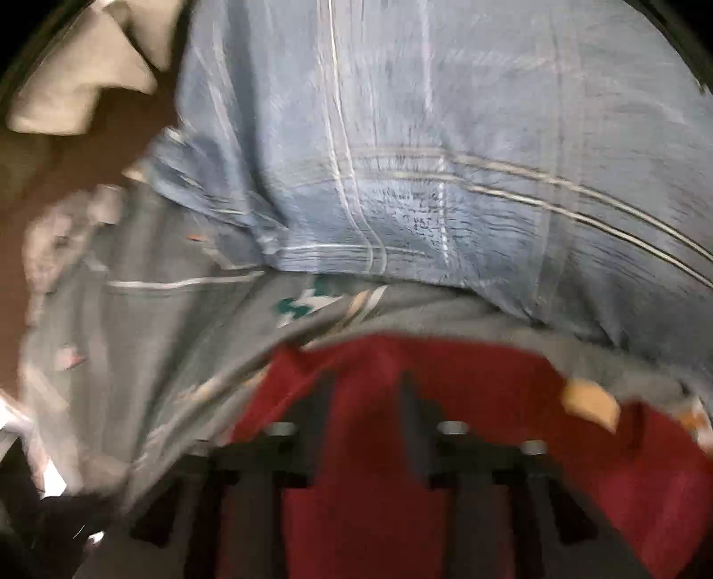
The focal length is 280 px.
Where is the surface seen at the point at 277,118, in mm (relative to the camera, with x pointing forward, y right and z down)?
(209, -76, -170)

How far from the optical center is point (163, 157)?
280 mm

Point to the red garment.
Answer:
[446, 401]

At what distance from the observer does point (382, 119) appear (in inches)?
6.08

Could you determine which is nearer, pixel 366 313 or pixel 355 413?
pixel 355 413

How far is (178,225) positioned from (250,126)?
150mm

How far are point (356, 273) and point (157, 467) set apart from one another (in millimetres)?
292

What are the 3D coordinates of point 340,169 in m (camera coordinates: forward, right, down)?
(0.195, -0.014, -0.100)

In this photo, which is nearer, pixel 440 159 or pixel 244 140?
pixel 440 159

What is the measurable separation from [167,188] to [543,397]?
0.441 meters

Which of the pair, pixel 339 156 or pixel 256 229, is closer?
pixel 339 156

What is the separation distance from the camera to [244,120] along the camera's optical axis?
21.7 cm

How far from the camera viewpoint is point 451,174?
150mm

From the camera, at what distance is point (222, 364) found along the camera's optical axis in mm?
250

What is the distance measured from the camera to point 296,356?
197mm

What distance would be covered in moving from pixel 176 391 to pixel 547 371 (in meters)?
0.333

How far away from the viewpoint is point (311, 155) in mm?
206

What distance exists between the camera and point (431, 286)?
0.737ft
